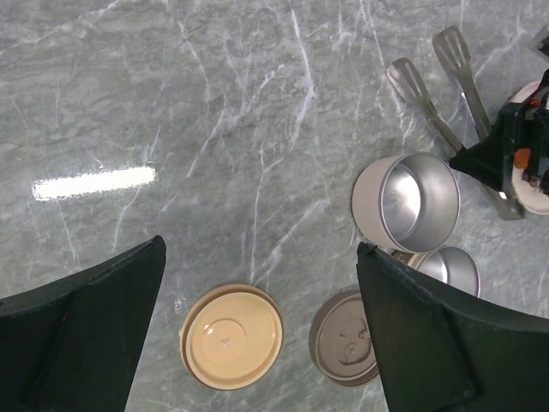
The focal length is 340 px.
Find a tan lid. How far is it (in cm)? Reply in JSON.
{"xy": [232, 330], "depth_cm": 35.9}
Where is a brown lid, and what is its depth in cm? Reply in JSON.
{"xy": [340, 342], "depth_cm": 41.1}
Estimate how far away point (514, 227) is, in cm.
52.3
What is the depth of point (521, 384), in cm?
5.4
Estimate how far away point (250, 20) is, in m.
0.369
